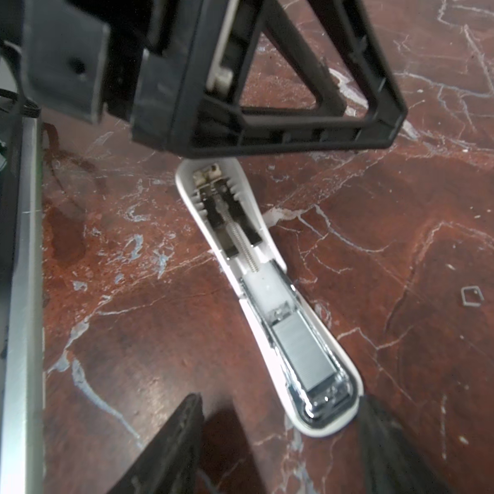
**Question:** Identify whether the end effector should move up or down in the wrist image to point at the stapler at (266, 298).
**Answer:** up

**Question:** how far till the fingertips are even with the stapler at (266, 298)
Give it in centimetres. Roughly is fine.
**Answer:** 4cm

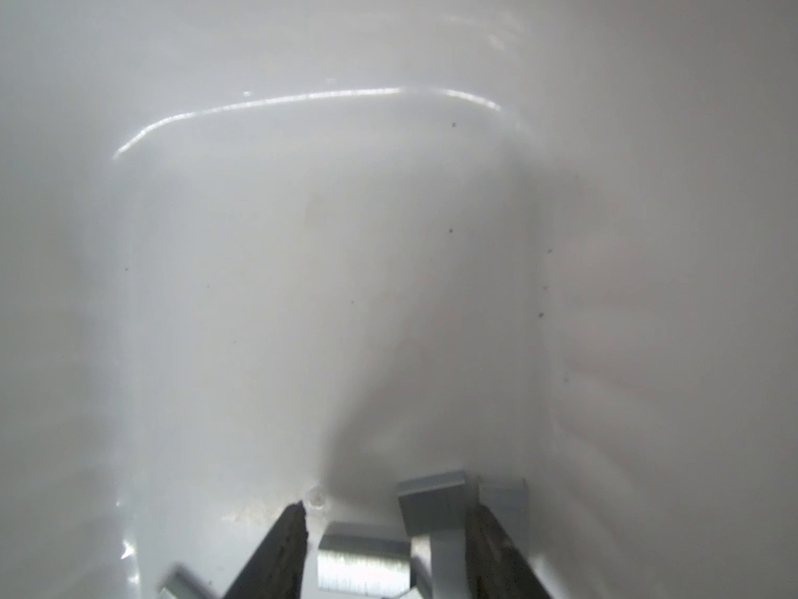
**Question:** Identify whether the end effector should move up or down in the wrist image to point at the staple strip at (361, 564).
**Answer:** down

